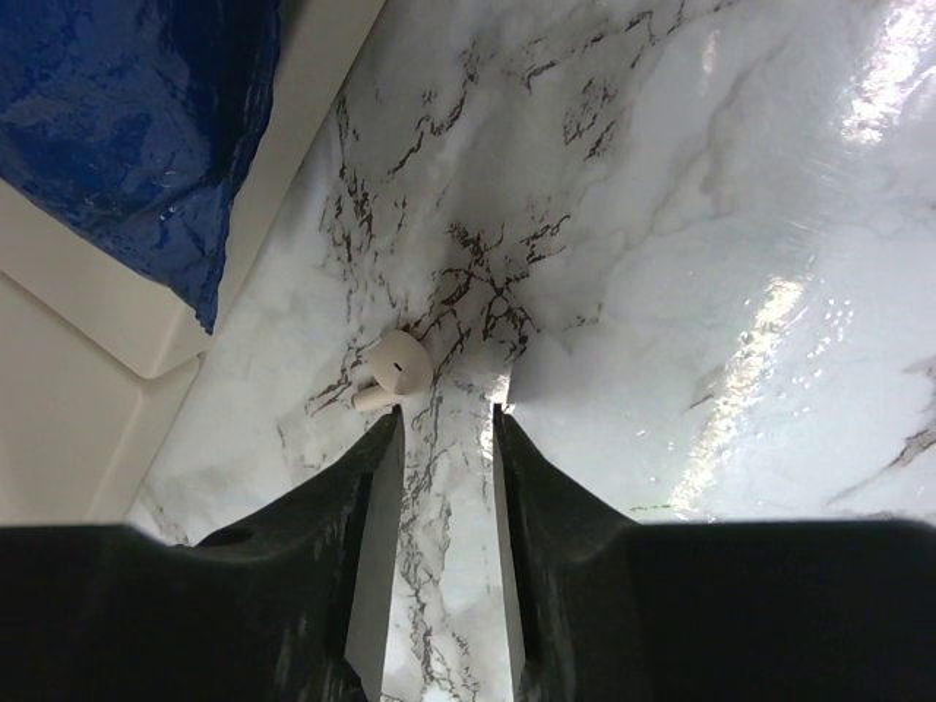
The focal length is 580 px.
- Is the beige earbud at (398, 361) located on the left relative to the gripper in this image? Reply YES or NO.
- YES.
